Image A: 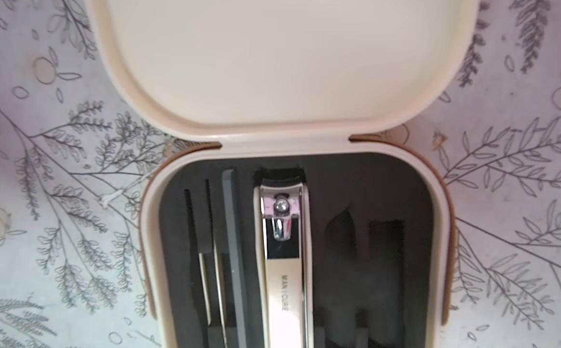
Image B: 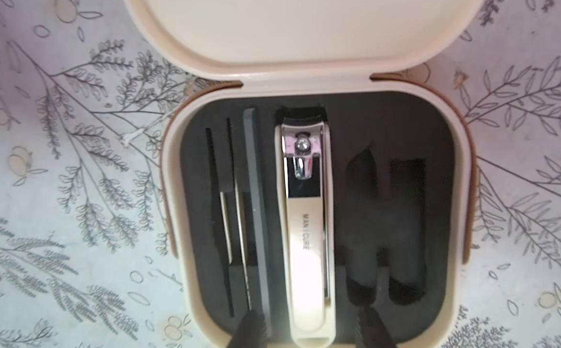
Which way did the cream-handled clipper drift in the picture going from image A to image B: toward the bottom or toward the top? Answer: toward the top
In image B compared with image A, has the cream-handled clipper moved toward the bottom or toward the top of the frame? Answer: toward the top
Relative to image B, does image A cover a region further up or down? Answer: up
